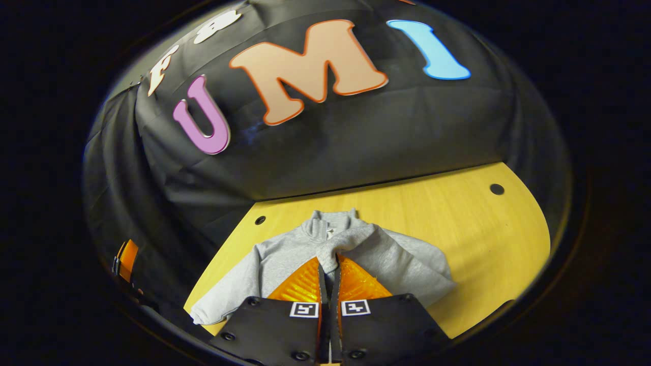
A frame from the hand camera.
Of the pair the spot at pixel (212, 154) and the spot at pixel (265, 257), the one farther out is the spot at pixel (212, 154).
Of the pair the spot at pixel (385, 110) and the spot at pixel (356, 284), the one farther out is the spot at pixel (385, 110).
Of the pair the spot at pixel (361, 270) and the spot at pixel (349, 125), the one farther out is the spot at pixel (349, 125).
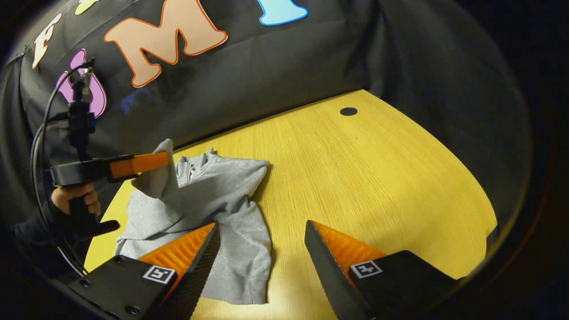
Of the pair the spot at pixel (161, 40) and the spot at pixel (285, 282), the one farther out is the spot at pixel (161, 40).
